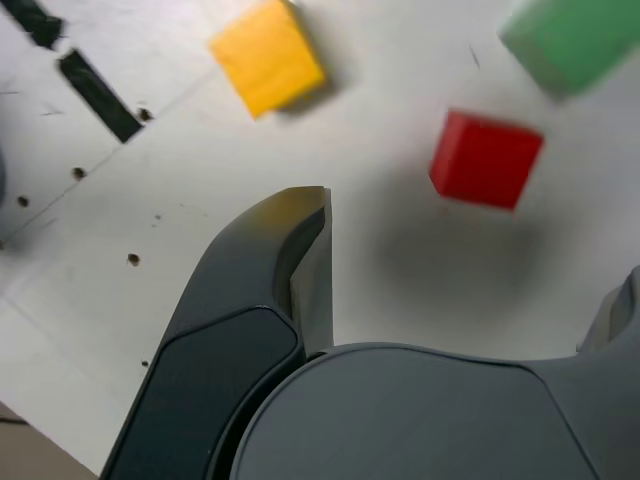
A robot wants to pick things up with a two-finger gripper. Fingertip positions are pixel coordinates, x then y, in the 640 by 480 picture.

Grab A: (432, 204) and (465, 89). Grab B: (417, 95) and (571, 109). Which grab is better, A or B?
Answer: A

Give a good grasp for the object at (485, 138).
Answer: [[405, 144], [545, 170]]

